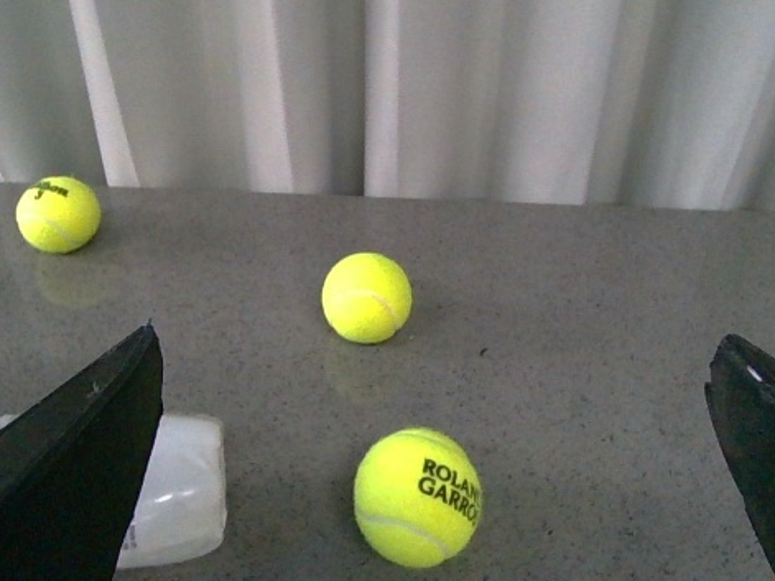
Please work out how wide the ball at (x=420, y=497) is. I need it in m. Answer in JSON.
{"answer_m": 0.067}
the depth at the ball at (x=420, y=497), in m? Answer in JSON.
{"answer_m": 0.325}
